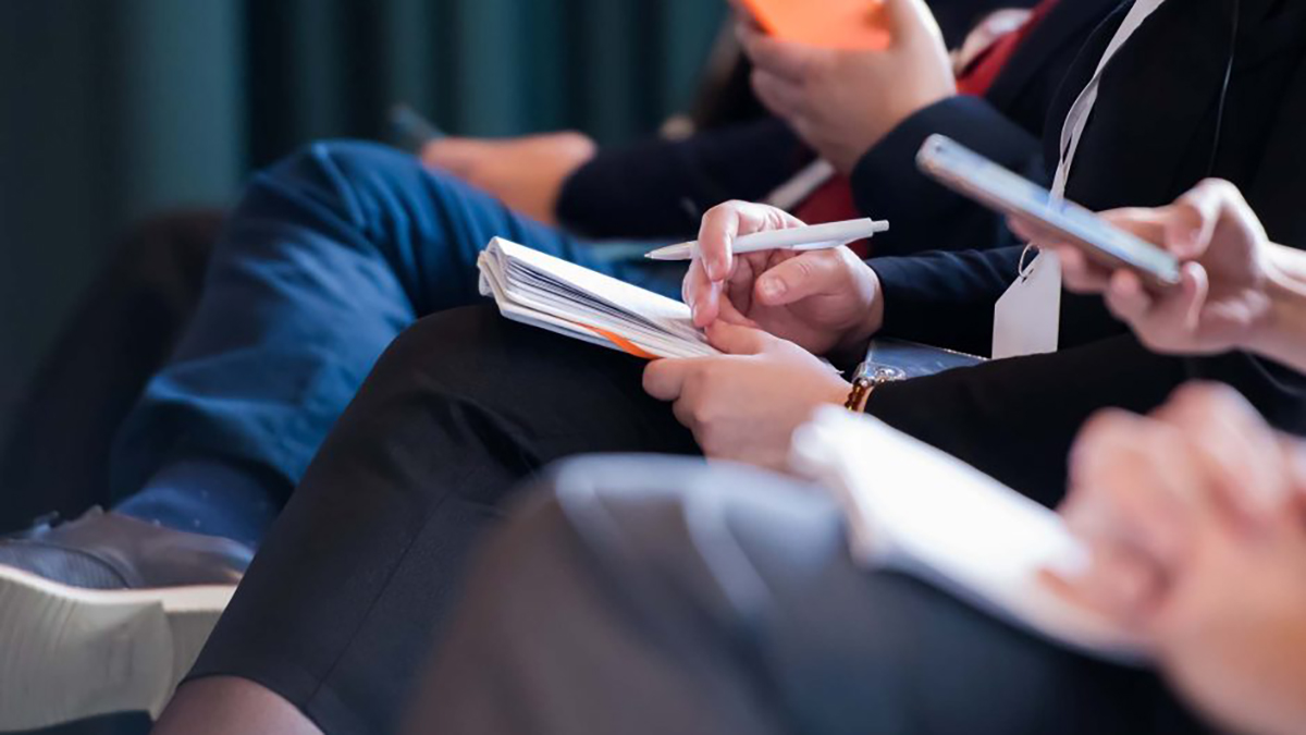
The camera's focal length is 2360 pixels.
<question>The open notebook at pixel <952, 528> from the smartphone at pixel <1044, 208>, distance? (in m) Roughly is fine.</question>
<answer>0.2 meters</answer>
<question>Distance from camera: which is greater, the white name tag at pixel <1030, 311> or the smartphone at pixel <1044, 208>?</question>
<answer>the white name tag</answer>
